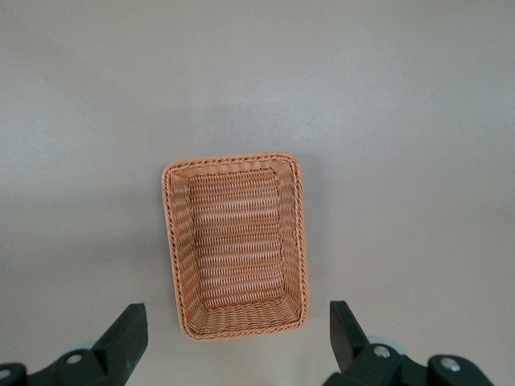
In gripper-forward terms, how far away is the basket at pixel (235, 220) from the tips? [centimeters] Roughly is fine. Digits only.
44
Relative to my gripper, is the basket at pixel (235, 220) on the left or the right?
left
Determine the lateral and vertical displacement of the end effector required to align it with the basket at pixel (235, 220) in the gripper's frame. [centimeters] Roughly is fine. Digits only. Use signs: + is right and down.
-3, 4
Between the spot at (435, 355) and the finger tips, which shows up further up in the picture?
the finger tips
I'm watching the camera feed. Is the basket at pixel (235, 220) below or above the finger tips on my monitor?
above
